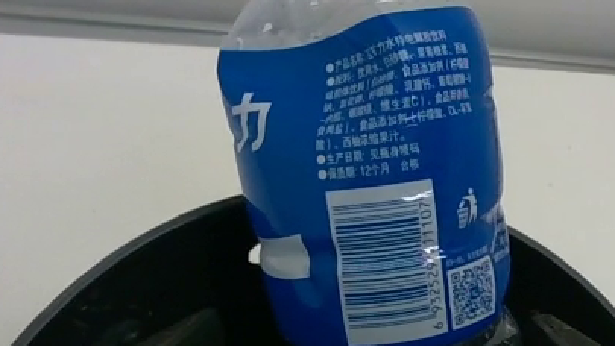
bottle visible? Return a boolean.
true
